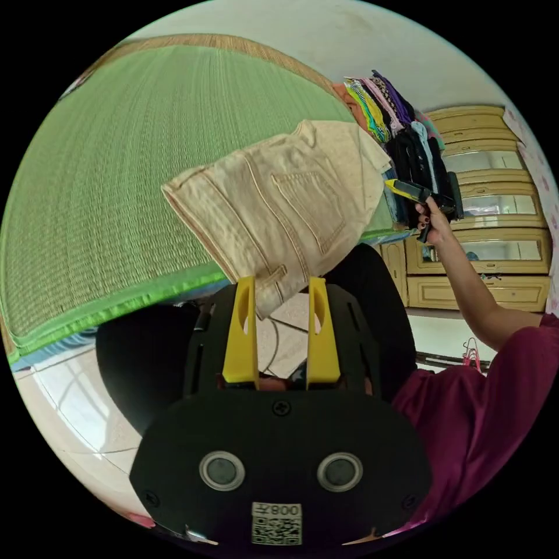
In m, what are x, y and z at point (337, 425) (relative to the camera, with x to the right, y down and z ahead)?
(0.018, 0.048, 0.042)

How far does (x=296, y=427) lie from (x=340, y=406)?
0.68 inches

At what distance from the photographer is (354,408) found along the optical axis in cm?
4.6

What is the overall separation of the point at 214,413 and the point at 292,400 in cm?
2.8

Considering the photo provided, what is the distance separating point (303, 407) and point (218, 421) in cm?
3.0

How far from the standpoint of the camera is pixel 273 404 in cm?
4.8

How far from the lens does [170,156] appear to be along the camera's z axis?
0.792 ft

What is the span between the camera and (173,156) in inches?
9.65

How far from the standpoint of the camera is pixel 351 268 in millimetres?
588

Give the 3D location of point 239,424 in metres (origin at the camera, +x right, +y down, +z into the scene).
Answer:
(-0.015, 0.047, 0.042)

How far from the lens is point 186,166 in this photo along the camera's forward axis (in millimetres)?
267

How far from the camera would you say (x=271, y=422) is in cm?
4.3

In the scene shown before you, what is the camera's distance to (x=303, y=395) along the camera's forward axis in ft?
0.167

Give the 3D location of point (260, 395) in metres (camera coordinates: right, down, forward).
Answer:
(-0.009, 0.040, 0.051)

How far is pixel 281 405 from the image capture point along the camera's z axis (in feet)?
0.162
